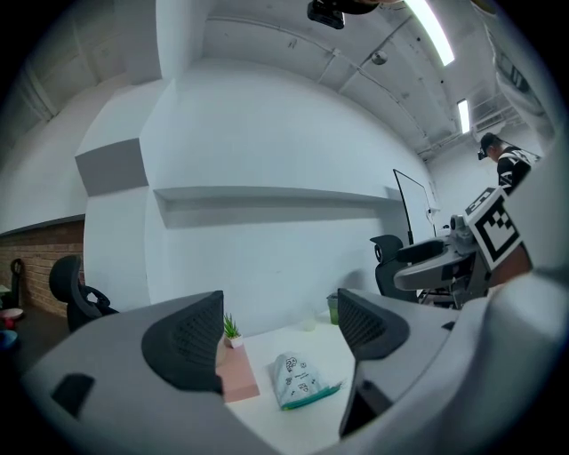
- Please tell me the depth of the point at (x=377, y=155) as seen from the camera.
A: 45.8 inches
B: 23.5 inches
- A
- Please tell me the depth of the point at (x=392, y=178) as seen from the camera.
A: 46.8 inches
B: 91.9 inches
- A
- Please tell me the depth of the point at (x=399, y=154) as seen from the camera.
A: 61.3 inches
B: 97.9 inches
C: 249.6 inches
D: 156.3 inches
- A
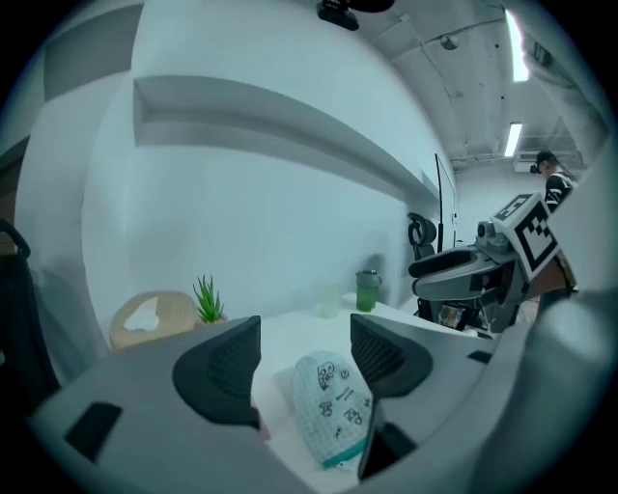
- Please tell me the depth of the point at (x=315, y=230) as seen from the camera.
A: 24.3 inches
B: 42.1 inches
- A
- Please tell me the depth of the point at (x=261, y=274) as seen from the camera.
A: 34.1 inches
B: 19.9 inches
C: 58.3 inches
- B
- Please tell me the depth of the point at (x=180, y=316) as seen from the camera.
A: 7.3 inches
B: 2.6 inches
C: 4.3 inches
D: 12.2 inches
- A
